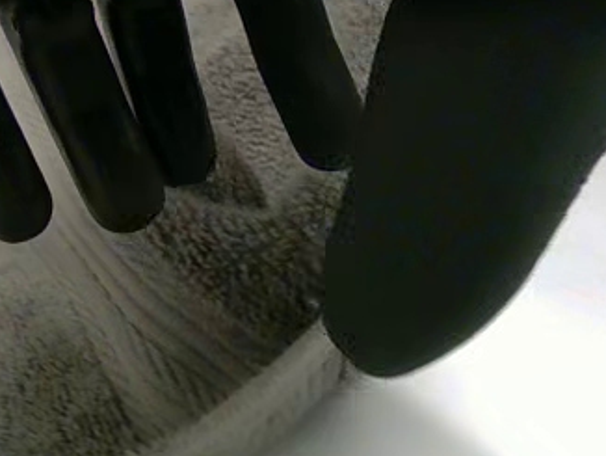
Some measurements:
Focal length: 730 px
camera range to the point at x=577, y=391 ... 19 cm
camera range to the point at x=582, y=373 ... 19 cm
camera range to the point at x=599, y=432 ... 18 cm
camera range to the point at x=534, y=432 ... 18 cm
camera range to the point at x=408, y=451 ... 18 cm
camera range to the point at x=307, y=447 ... 18 cm
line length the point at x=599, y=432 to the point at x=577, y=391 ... 1 cm
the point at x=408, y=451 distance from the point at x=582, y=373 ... 5 cm
